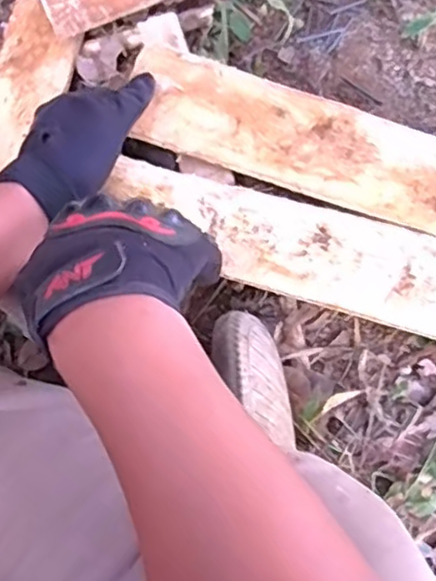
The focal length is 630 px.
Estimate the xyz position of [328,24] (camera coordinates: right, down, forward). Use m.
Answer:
(0.110, -0.260, 0.626)

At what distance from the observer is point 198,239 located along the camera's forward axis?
0.375 meters

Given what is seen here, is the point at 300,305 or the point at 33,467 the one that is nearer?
the point at 33,467

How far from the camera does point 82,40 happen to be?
635mm

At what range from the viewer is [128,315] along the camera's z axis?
0.289 meters

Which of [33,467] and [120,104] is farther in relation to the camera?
[120,104]

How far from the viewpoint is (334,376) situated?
0.557 meters

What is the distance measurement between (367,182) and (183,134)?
160mm

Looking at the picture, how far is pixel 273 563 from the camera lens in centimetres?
24.8

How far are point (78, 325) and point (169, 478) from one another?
8.1 centimetres

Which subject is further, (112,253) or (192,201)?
(192,201)

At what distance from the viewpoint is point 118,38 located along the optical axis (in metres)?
0.634

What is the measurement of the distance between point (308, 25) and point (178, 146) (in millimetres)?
206

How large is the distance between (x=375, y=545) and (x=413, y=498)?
253mm

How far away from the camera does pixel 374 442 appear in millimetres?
560

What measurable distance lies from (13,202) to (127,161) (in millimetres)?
118

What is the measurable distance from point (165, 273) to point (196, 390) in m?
0.079

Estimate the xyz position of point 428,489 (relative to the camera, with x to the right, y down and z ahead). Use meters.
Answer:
(0.191, 0.180, 0.555)

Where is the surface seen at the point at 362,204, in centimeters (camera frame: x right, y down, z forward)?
(12.4, -7.3, 53.9)

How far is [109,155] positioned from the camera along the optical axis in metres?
0.479

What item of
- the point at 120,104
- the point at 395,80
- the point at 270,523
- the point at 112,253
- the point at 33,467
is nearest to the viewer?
the point at 270,523

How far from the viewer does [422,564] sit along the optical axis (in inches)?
13.28

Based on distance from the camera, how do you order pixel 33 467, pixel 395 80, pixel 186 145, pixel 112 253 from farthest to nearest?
pixel 395 80 > pixel 186 145 > pixel 33 467 > pixel 112 253
